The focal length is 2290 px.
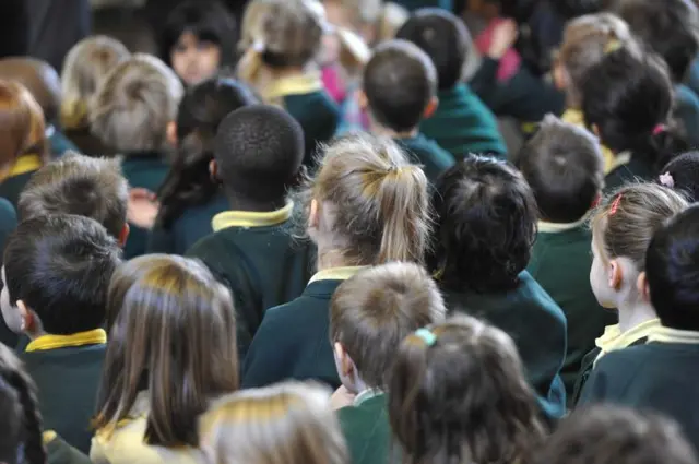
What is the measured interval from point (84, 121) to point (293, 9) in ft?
2.97

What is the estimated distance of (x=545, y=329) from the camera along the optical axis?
4437 mm

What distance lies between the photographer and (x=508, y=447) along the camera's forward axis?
3.12m

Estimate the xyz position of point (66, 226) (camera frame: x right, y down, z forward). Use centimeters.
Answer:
(-55, -1, 442)

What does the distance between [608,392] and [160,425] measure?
71 cm

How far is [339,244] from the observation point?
4.55 metres

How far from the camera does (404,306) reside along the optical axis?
12.1ft

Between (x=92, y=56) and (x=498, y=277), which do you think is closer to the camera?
(x=498, y=277)

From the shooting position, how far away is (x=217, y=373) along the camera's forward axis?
3.73 meters

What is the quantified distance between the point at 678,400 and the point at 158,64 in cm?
406

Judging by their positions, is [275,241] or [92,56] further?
[92,56]

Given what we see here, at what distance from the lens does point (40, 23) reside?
1071 centimetres

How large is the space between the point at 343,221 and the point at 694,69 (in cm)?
467

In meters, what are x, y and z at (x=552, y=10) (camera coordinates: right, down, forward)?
(0.89, -0.97, 10.06)

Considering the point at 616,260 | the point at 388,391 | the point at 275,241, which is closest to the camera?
the point at 388,391

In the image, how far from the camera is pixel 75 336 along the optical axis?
14.1 feet

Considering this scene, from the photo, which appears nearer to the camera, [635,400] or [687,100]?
[635,400]

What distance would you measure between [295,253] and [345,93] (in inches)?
177

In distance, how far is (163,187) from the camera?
242 inches

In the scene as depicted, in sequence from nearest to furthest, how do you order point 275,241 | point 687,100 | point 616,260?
point 616,260
point 275,241
point 687,100

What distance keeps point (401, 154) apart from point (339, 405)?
1.12m

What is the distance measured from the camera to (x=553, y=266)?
513 centimetres

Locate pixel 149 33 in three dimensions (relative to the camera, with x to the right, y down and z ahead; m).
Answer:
(-1.26, -1.25, 14.37)
